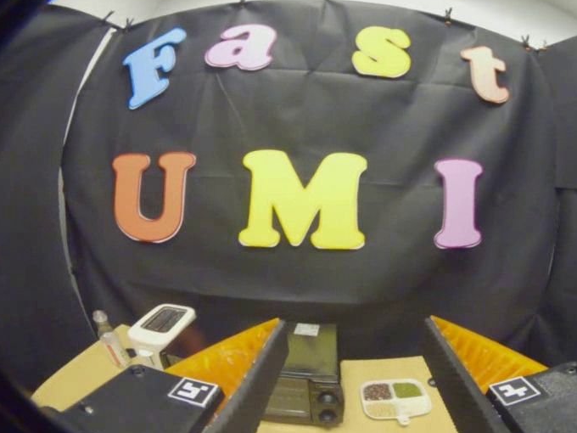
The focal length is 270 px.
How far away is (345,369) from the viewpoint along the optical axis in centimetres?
62.8

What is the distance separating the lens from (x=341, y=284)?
742 mm

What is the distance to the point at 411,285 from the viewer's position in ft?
2.346

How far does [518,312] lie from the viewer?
666mm

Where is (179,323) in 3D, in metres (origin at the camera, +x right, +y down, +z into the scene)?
(-0.302, 0.309, 0.618)

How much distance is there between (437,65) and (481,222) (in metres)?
0.632

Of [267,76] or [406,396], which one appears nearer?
[406,396]

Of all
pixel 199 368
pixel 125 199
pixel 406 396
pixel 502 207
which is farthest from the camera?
pixel 125 199

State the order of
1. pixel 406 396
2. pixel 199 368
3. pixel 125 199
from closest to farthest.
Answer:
1. pixel 199 368
2. pixel 406 396
3. pixel 125 199

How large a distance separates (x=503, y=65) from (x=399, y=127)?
1.927 feet

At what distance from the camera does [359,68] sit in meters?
0.721

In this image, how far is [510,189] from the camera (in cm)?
66.8

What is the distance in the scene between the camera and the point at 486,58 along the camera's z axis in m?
0.641

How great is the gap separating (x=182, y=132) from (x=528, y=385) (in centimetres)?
93.4

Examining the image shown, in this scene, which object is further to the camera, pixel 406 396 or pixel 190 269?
pixel 190 269

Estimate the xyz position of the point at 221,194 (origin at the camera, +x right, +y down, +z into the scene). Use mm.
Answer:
(-200, -73, 783)

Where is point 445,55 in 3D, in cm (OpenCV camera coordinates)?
(50.1, -66.7, 68.0)

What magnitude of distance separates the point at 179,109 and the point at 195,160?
0.747 ft

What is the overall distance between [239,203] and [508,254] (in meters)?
0.877

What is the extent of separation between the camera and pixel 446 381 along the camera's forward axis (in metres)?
0.081

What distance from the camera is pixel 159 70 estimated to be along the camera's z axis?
0.800 meters

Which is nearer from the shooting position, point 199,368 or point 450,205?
point 199,368

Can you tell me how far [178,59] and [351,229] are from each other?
940 mm
